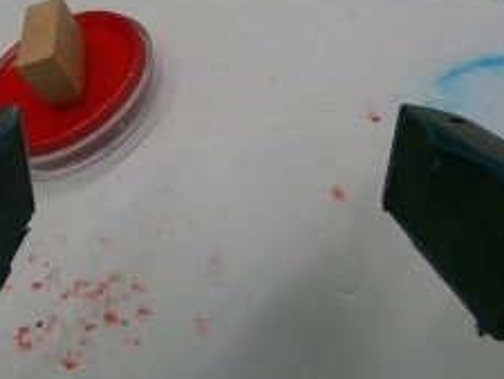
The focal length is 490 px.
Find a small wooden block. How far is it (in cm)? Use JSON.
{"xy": [50, 63], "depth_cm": 16.6}
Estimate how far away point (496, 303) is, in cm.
7.6
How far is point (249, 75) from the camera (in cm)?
18.2
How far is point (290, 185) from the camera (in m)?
0.149
